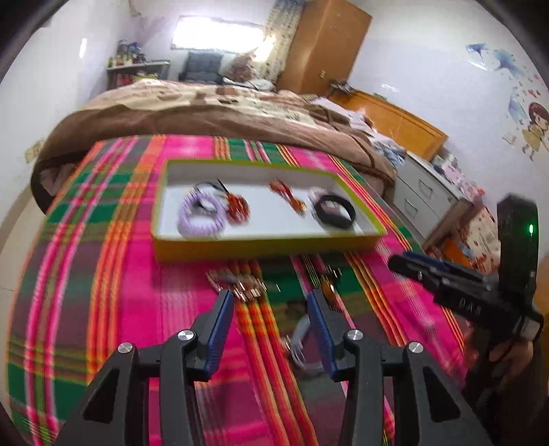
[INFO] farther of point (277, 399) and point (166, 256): point (166, 256)
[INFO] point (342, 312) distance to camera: 19.2 centimetres
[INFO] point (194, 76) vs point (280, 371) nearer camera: point (280, 371)
